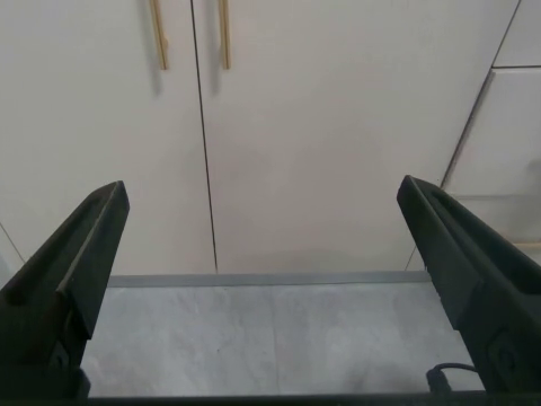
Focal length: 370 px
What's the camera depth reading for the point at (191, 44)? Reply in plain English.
Its depth is about 45.8 centimetres.

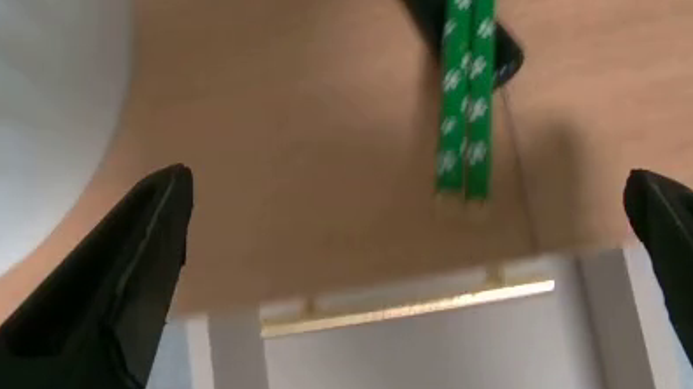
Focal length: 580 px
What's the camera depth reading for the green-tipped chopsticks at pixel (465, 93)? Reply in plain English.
Its depth is about 16.9 centimetres.

